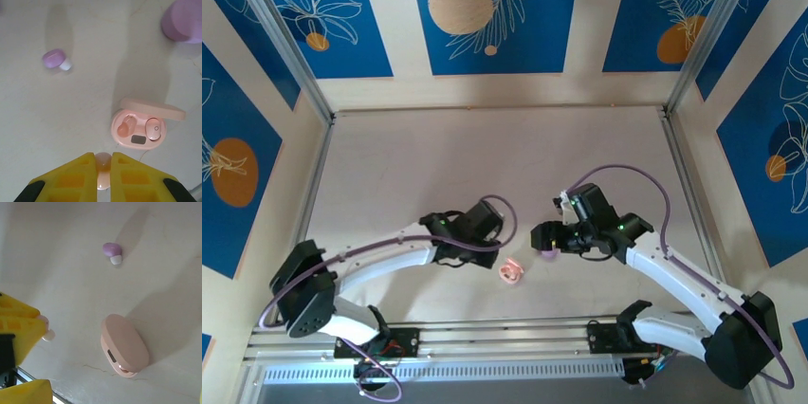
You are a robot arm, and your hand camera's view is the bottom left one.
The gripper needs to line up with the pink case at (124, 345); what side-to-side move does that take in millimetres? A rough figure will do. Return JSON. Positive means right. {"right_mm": -1}
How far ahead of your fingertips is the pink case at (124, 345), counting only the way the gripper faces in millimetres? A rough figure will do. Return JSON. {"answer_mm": 93}
